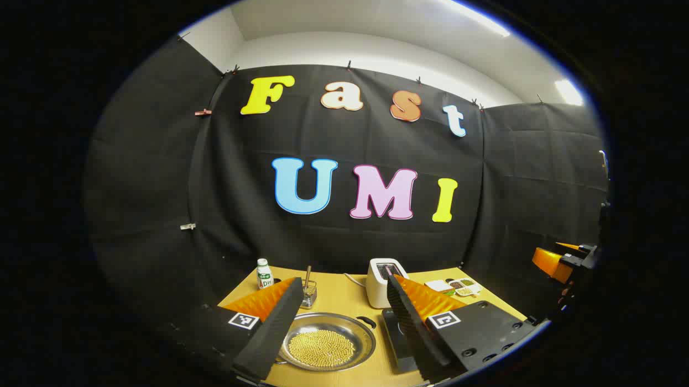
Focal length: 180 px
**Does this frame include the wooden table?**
Yes.

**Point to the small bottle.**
(263, 272)

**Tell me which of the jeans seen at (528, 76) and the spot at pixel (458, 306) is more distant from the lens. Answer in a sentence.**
I don't see any jeans in this image.

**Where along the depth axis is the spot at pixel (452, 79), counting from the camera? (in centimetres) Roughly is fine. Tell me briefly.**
Around 96 cm.

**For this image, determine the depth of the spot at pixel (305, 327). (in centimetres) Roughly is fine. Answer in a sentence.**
The spot at pixel (305, 327) sits about 41 cm away.

